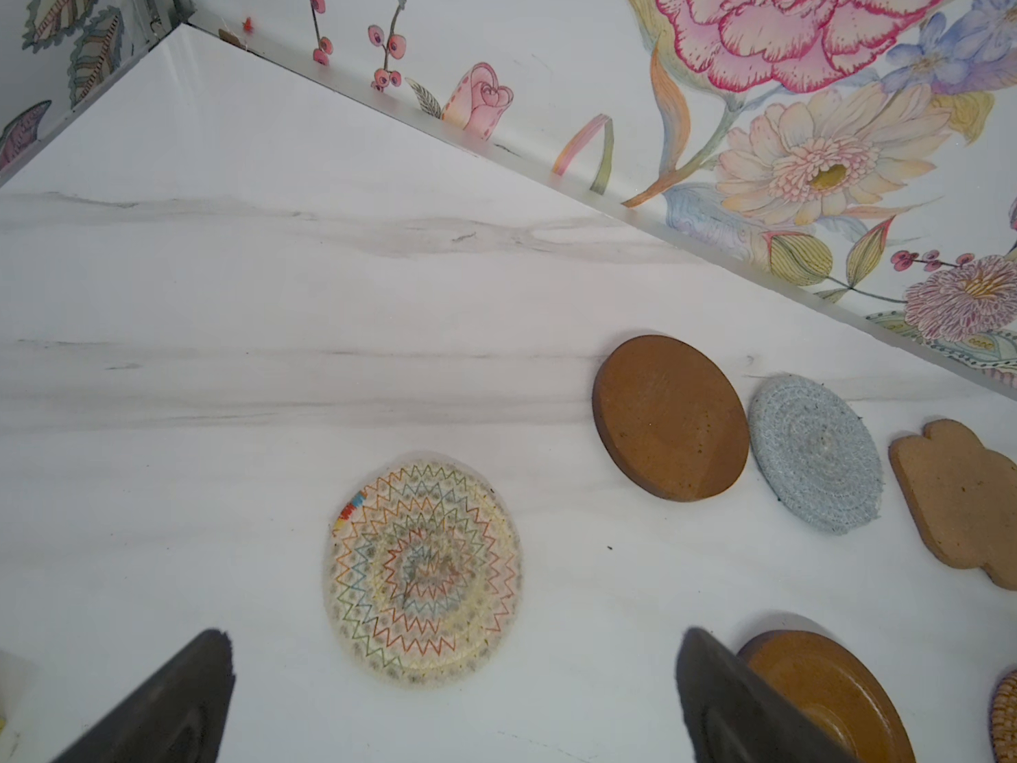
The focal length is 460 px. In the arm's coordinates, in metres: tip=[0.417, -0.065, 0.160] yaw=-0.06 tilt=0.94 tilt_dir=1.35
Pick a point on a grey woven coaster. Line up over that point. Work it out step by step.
Grey woven coaster: at (815, 453)
Going straight down, the gripper lands at: (389, 647)
Error right in the picture: about 0.287 m
Error up in the picture: about 0.110 m
Picture right, in the arm's axes = (cos(yaw), sin(yaw)) = (cos(-0.06), sin(-0.06)) = (0.998, -0.060)
Picture up, in the arm's axes = (-sin(yaw), cos(yaw)) = (0.060, 0.998)
Move = error right * picture right + error up * picture up = 0.287 * (0.998, -0.060) + 0.110 * (0.060, 0.998) = (0.293, 0.093) m
Target = tip + move = (0.417, -0.065) + (0.293, 0.093) = (0.710, 0.028) m
Distance to move = sqrt(0.293^2 + 0.093^2) = 0.307 m
Lined up already (within 0.02 m)? 0.307 >= 0.02, so no
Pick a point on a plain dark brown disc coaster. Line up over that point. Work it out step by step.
Plain dark brown disc coaster: at (669, 414)
Going straight down, the gripper lands at: (389, 647)
Error right in the picture: about 0.172 m
Error up in the picture: about 0.126 m
Picture right, in the arm's axes = (cos(yaw), sin(yaw)) = (cos(-0.06), sin(-0.06)) = (0.998, -0.060)
Picture up, in the arm's axes = (-sin(yaw), cos(yaw)) = (0.060, 0.998)
Move = error right * picture right + error up * picture up = 0.172 * (0.998, -0.060) + 0.126 * (0.060, 0.998) = (0.179, 0.115) m
Target = tip + move = (0.417, -0.065) + (0.179, 0.115) = (0.596, 0.050) m
Distance to move = sqrt(0.179^2 + 0.115^2) = 0.213 m
Lined up already (within 0.02 m)? 0.213 >= 0.02, so no
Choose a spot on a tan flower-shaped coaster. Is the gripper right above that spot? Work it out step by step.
Tan flower-shaped coaster: at (980, 522)
Going straight down, the gripper lands at: (389, 647)
Error right in the picture: about 0.411 m
Error up in the picture: about 0.071 m
Picture right, in the arm's axes = (cos(yaw), sin(yaw)) = (cos(-0.06), sin(-0.06)) = (0.998, -0.060)
Picture up, in the arm's axes = (-sin(yaw), cos(yaw)) = (0.060, 0.998)
Move = error right * picture right + error up * picture up = 0.411 * (0.998, -0.060) + 0.071 * (0.060, 0.998) = (0.414, 0.046) m
Target = tip + move = (0.417, -0.065) + (0.414, 0.046) = (0.831, -0.019) m
Distance to move = sqrt(0.414^2 + 0.046^2) = 0.417 m
Lined up (within 0.02 m)? 0.417 >= 0.02, so no
